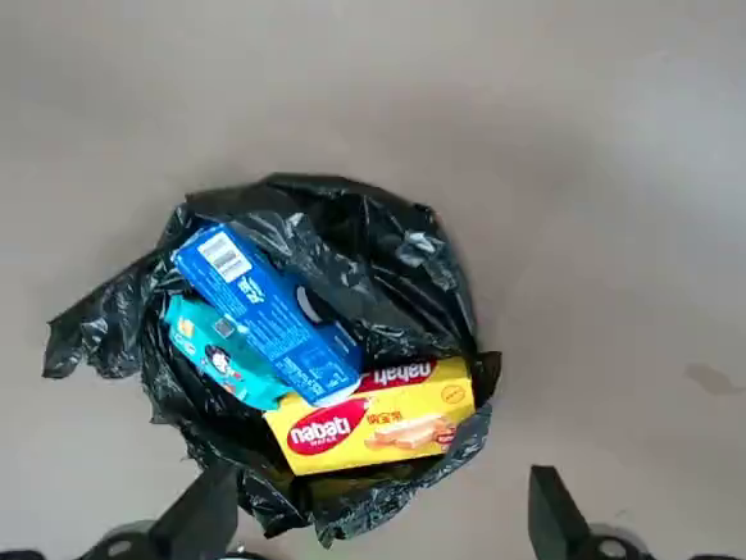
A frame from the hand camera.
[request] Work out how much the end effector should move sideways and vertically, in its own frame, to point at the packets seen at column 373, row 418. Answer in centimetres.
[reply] Left: 3.5 cm; down: 9.4 cm.
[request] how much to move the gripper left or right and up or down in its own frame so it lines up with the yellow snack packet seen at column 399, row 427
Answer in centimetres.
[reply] Left: 1.0 cm; down: 10.4 cm.
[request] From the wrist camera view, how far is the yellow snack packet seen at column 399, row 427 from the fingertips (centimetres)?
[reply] 33.9 cm.
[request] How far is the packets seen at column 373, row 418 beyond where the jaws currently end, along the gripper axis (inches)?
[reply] 12.6 in.
